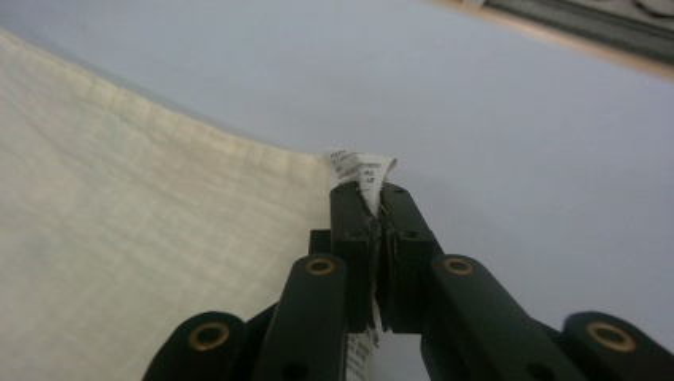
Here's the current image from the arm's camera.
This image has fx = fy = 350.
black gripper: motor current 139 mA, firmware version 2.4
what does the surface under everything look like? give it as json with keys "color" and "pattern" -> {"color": "pale bluish white", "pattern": "plain"}
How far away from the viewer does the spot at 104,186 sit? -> 155 millimeters
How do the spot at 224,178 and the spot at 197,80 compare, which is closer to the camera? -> the spot at 224,178
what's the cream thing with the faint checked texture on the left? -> a piece of cloth
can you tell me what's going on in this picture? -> a black gripper is pinching a white printed label at the edge of a cream cloth on a pale, plain surface.
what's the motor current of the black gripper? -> the black gripper's motor current is 139 mA.
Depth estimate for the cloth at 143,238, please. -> 144 millimeters
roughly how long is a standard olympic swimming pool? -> 50 metres
